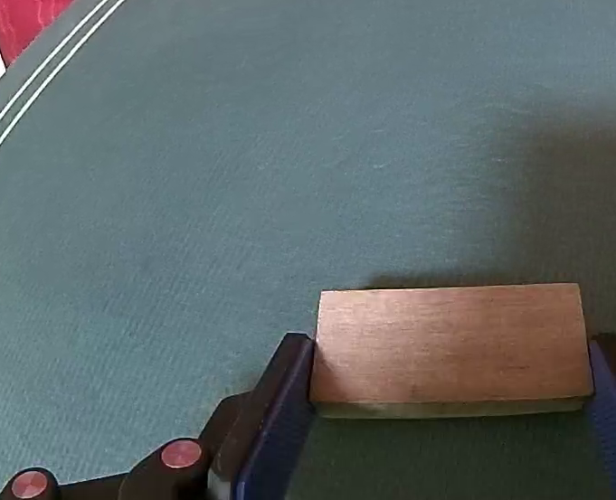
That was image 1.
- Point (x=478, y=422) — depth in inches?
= 4.9
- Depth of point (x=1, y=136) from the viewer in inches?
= 9.2
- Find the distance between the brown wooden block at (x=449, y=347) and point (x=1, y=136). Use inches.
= 8.9
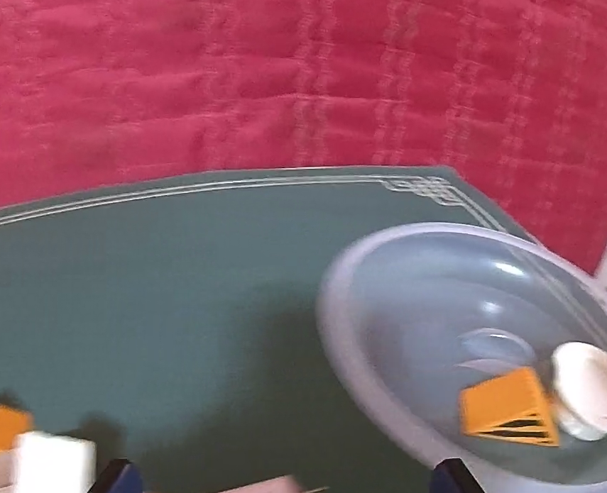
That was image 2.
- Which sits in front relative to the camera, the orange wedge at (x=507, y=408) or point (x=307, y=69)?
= orange wedge at (x=507, y=408)
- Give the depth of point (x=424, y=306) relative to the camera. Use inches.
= 11.2
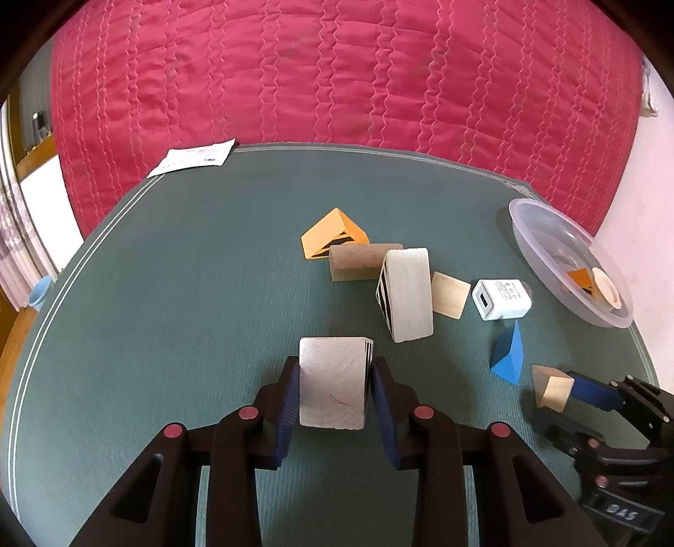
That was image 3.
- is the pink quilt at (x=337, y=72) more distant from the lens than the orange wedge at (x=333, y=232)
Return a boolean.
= true
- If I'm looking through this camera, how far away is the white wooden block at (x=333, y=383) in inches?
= 4.2
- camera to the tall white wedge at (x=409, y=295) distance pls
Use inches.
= 6.1
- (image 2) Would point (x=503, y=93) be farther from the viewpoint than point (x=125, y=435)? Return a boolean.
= true
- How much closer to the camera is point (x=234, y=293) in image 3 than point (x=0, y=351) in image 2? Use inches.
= 1.9
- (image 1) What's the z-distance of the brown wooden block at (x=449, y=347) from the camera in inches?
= 4.4
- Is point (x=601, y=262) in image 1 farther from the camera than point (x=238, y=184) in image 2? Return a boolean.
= false
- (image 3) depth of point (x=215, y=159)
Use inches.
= 13.4
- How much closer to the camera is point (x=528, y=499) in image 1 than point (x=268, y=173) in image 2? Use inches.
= 13.9
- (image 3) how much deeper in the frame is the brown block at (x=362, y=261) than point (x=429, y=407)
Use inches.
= 4.2
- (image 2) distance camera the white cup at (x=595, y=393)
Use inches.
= 8.0
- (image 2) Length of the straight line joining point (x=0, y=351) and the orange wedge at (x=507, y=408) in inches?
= 11.8
